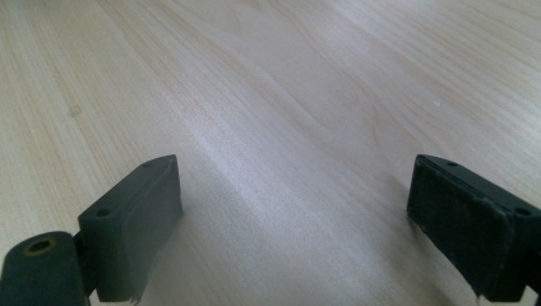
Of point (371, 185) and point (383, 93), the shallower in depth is point (371, 185).
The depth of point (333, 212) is 10.1 centimetres.
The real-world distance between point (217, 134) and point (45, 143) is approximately 7.2 centimetres.
